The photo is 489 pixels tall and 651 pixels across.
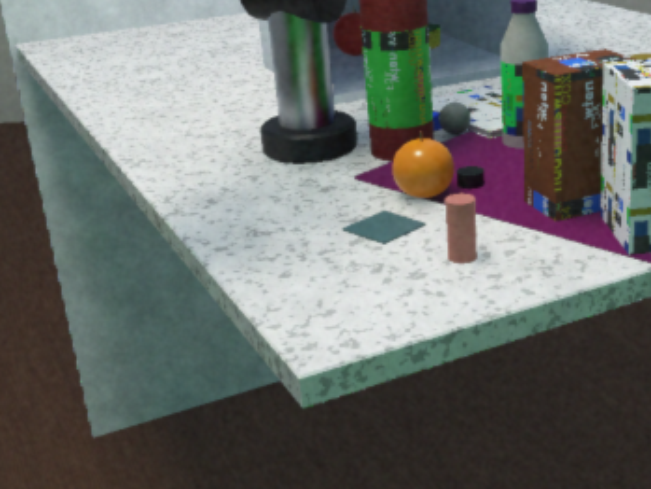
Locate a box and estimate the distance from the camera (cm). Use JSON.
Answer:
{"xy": [648, 153], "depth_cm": 86.0}

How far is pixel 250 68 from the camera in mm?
1677

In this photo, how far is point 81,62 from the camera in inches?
70.95

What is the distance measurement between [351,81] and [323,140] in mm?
325

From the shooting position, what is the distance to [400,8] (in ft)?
3.672

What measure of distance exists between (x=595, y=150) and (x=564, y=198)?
5.6cm

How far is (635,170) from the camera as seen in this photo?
86.6 centimetres

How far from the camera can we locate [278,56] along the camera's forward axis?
119.4 centimetres

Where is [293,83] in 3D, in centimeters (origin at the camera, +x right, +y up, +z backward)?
(-3.6, 18.6, -119.6)

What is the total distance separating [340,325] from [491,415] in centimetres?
147.0

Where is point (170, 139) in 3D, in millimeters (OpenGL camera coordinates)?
(-196, 135, -1347)

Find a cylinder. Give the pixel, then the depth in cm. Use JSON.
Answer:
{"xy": [461, 228], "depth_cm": 90.3}

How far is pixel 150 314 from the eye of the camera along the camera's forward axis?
227.0 centimetres

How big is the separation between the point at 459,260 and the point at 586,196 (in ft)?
0.533

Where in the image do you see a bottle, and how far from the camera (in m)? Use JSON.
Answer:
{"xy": [394, 36], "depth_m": 1.131}

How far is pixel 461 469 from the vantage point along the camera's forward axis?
6.749 feet

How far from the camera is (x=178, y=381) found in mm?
2351
